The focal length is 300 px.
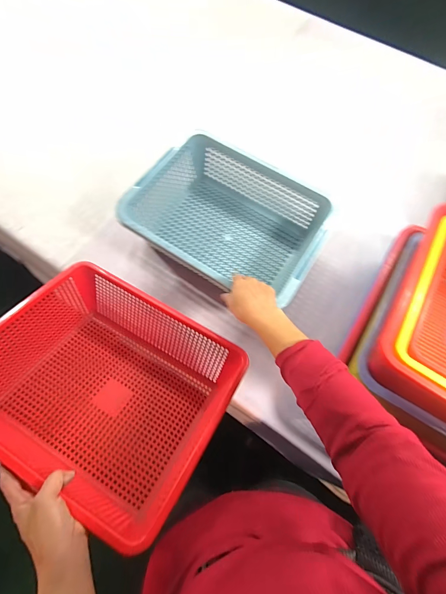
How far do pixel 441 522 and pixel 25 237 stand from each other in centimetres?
86.6

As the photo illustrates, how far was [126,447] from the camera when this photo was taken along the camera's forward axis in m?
0.525

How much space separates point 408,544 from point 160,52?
1.368 metres

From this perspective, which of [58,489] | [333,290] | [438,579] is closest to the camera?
[438,579]

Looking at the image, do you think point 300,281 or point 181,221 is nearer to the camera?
point 300,281

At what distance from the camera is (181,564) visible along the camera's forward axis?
1.201 ft

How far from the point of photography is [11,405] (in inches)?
21.15

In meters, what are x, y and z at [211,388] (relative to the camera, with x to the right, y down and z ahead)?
(-0.023, 0.181, 0.606)

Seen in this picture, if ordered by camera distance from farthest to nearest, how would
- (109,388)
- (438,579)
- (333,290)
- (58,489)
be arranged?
(333,290) → (109,388) → (58,489) → (438,579)

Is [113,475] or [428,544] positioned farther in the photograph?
[113,475]

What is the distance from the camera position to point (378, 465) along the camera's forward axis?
26.8cm

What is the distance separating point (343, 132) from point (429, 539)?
110.7 cm

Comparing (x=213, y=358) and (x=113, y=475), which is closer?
(x=113, y=475)

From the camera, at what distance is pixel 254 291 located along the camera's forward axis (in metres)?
0.482

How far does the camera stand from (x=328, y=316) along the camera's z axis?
26.78 inches

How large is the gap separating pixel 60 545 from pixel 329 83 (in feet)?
4.426

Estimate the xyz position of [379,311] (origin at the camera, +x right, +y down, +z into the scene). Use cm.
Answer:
(26.8, 2.4, 51.7)

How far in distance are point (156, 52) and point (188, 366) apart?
1.098 m

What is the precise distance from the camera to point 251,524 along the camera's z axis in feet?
1.225

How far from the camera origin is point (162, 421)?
22.03 inches

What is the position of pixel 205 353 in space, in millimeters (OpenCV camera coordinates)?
(-37, 117, 640)

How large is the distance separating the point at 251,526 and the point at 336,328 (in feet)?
1.396

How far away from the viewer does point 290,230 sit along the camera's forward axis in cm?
73.7
